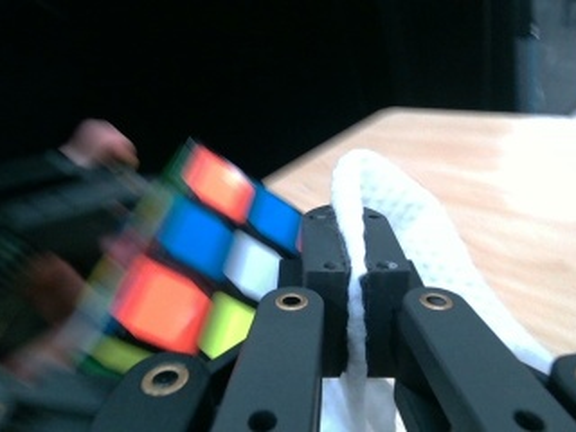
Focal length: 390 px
So how far away from us is the surface at 130,310 in this picture? Round it.
Answer: around 11 centimetres
Camera distance of the surface at 382,333? Round it.
Answer: around 8 centimetres
Measure the straight-line distance from the surface at 377,27 to the surface at 382,333. Round it.
Answer: around 148 centimetres
Depth of the surface at 270,114 from the viewer? Round it.
Answer: around 127 centimetres
State how much farther from the camera the surface at 477,103 is than the surface at 540,128. Round it.
Answer: around 87 centimetres
The surface at 377,27 or the surface at 103,200, farther from camera?
Answer: the surface at 377,27
